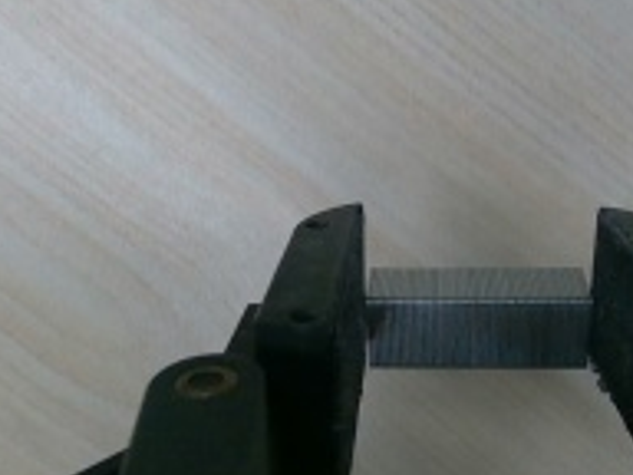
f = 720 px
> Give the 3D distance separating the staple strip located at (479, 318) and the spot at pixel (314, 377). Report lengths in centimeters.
Roughly 3.0 cm
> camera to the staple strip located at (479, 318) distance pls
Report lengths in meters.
Roughly 0.094 m
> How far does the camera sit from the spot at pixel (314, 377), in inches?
Roughly 2.9 in
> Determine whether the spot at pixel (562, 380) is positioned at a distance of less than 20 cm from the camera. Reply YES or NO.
YES
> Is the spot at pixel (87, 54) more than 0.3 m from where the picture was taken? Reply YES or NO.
NO
